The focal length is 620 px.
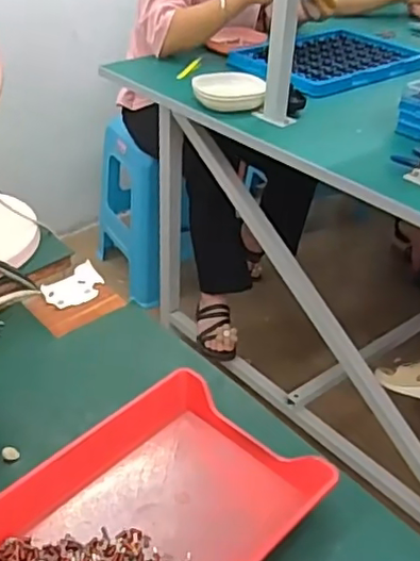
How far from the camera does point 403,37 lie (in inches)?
65.91

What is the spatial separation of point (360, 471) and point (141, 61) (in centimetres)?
101.1

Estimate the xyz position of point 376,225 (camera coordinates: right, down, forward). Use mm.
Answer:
(602, -194, 2311)

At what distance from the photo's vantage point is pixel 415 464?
3.907ft

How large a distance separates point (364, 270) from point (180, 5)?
1229 mm

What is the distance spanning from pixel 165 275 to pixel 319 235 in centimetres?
99.1

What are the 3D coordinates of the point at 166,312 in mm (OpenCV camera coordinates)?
(-121, 90, 1718)

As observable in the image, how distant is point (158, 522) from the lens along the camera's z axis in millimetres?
465

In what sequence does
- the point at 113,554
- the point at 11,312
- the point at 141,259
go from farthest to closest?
the point at 141,259
the point at 11,312
the point at 113,554

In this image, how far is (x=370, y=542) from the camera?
1.486 ft

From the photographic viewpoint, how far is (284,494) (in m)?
0.484

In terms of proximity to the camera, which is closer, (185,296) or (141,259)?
(185,296)

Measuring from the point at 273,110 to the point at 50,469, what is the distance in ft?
2.767

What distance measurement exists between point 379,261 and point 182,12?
1.217 metres

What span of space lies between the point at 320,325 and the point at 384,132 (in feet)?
1.251

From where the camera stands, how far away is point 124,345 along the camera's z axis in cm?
64.4

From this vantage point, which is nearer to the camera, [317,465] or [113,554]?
[113,554]

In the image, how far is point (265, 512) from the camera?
18.62 inches

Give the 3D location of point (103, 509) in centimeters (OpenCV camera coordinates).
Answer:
(-8.4, 18.0, 47.0)

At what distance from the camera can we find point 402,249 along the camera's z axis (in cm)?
220.0

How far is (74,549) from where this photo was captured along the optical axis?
43.7cm

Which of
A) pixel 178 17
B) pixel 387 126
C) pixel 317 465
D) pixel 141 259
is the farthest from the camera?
pixel 141 259

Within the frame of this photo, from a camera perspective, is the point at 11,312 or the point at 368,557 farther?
the point at 11,312
